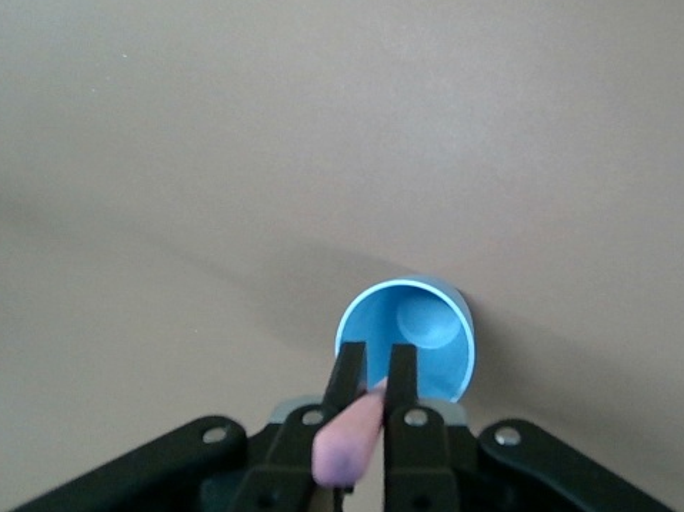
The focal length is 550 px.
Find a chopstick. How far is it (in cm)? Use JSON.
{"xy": [347, 439], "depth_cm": 10.9}
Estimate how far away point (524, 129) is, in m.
0.408
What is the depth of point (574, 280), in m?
0.397
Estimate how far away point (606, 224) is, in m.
0.396
